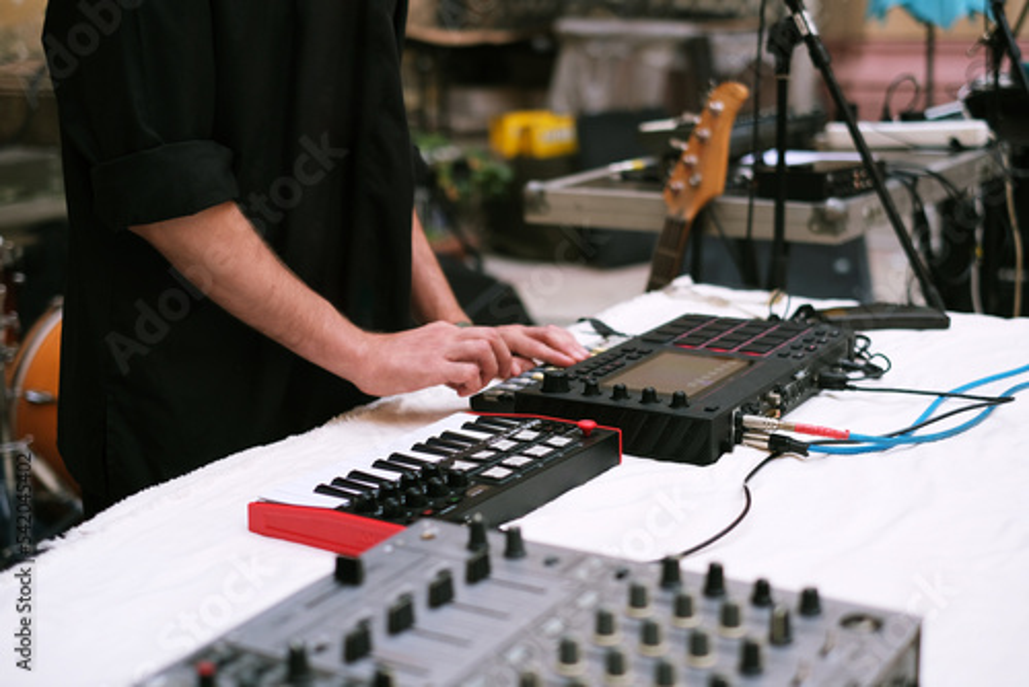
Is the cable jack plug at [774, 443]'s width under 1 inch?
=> Yes.
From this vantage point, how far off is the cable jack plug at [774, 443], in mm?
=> About 1594 millimeters.
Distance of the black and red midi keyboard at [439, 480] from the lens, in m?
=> About 1.408 meters.
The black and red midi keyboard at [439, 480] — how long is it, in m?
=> About 0.310 meters.
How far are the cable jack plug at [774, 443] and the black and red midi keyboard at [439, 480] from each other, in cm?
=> About 34.9 centimeters.
